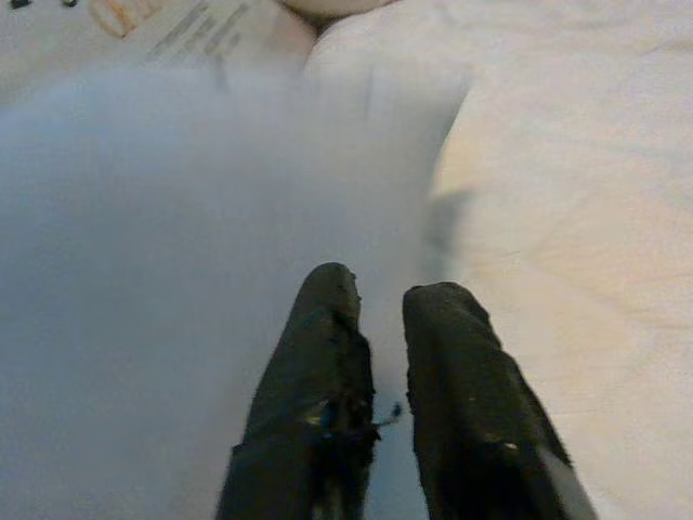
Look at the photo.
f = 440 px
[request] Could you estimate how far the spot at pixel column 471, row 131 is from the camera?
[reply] 42.1 cm
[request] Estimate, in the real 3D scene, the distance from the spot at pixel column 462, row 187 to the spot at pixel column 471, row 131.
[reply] 8.7 cm
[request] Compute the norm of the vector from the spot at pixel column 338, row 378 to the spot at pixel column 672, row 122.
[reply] 39.3 cm
